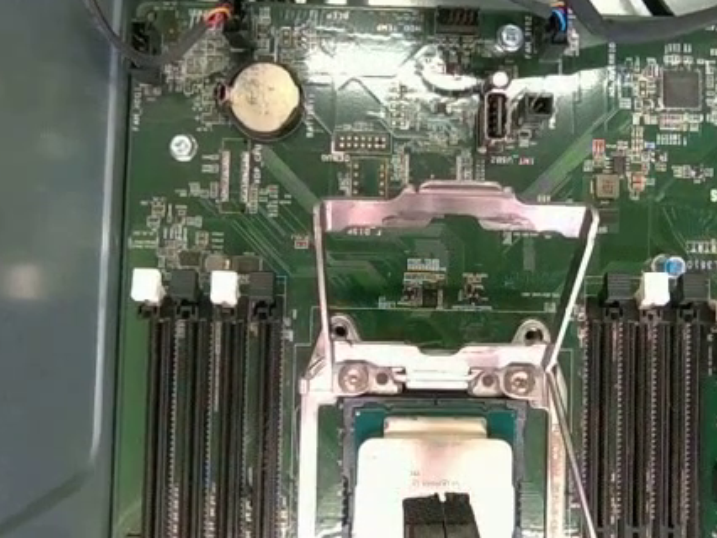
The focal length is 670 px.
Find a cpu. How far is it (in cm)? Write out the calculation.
Location: (430, 469)
Edge pixels: (354, 491), (514, 491)
Apparent size = 514 − 354 = 160 px
Physical size ≈ 4.4 cm
Depth = focal length × physical size ÷ apparent size = 670 × 4.4 ÷ 160 = 18.4 cm
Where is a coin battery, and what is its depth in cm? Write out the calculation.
Location: (266, 98)
Edge pixels: (247, 65), (282, 134)
Apparent size = √((282 − 247)² + (134 − 65)²) = 77 px
Physical size ≈ 2.2 cm
Depth = focal length × physical size ÷ apparent size = 670 × 2.2 ÷ 77 = 19.1 cm
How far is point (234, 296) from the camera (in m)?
0.17
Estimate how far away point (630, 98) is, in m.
0.20
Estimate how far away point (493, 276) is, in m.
0.19
